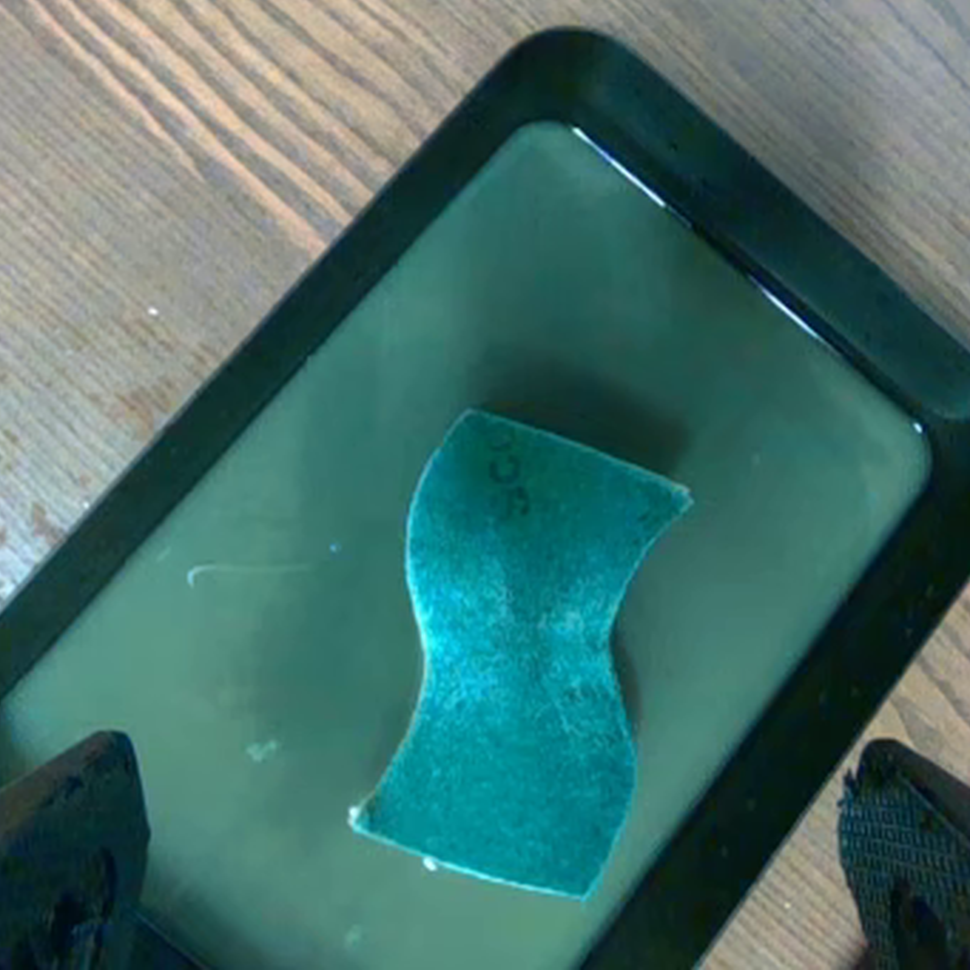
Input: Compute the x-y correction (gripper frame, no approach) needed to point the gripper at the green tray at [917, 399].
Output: The alignment correction needed for the green tray at [917, 399] in gripper coordinates is 13.2cm right and 3.7cm down.
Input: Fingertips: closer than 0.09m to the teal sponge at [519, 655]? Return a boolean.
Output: False
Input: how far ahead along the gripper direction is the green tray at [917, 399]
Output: I'd say 19.6cm.
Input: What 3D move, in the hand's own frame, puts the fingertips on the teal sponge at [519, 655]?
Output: Move the gripper 0.7cm right, 8.0cm down and 12.4cm forward.
